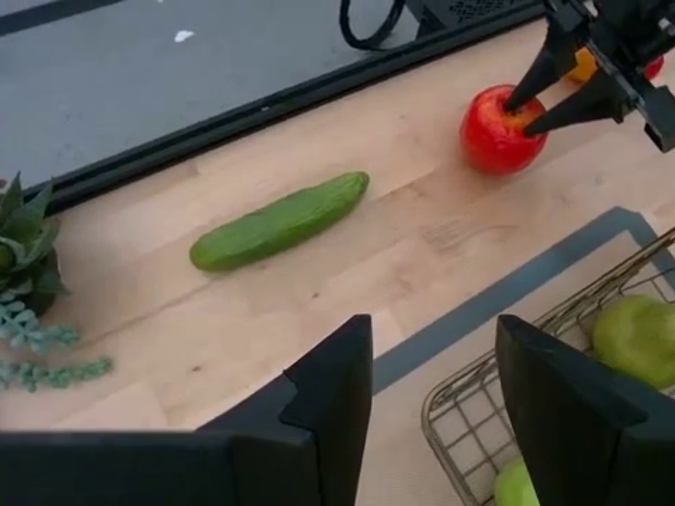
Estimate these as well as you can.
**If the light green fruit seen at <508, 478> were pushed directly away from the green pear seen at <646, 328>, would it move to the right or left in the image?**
Left.

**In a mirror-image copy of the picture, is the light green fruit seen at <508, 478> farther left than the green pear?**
No.

